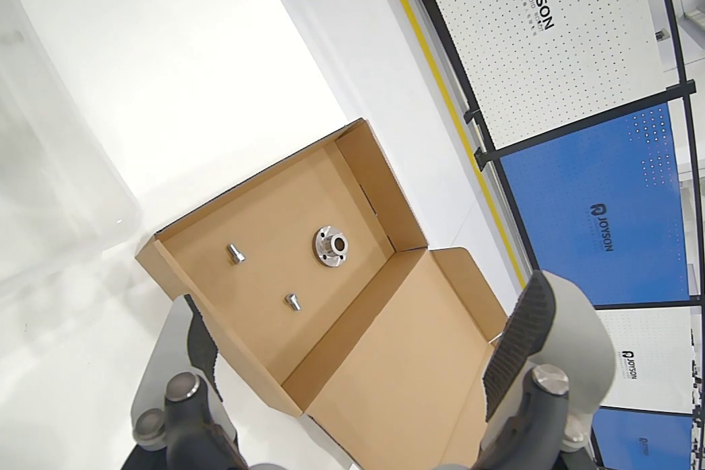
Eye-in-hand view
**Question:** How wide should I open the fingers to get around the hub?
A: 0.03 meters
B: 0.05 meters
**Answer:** B

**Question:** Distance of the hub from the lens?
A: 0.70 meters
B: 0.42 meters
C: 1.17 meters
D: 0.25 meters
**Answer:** B

